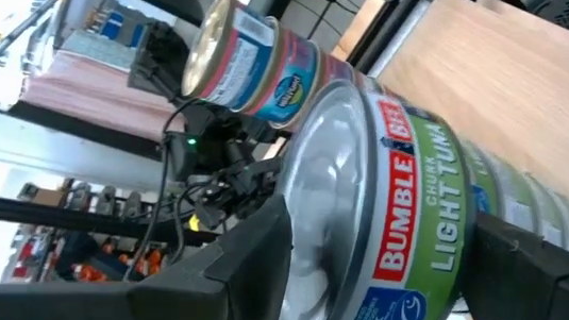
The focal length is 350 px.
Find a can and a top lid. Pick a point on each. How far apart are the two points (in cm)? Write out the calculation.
Can: pixel (230, 61), depth ≈ 24.4 cm
Top lid: pixel (197, 65), depth ≈ 26.7 cm
Offset in the image plane ≈ 3.3 cm
Depth offset = 26.7 − 24.4 = 2.3 cm
Total distance = √(offset in the image plane² + depth offset²) = √(3.3² + 2.3²) = 4.0 cm
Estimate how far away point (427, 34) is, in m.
0.381
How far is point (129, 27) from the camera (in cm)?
428.9
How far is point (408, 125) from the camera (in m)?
0.096
